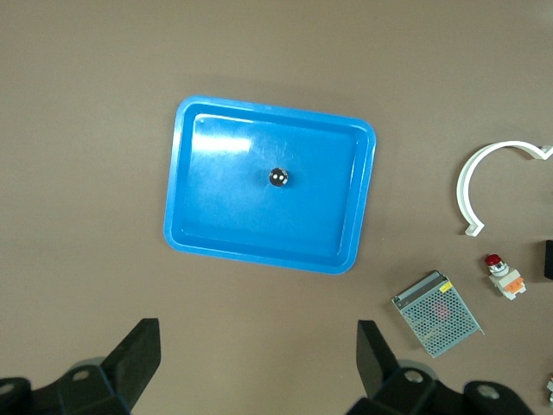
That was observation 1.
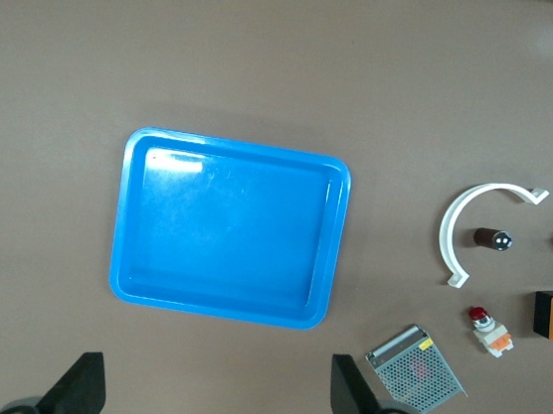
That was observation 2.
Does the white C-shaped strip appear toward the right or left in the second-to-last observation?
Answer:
right
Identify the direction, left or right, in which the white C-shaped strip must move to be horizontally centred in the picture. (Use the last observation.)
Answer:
left
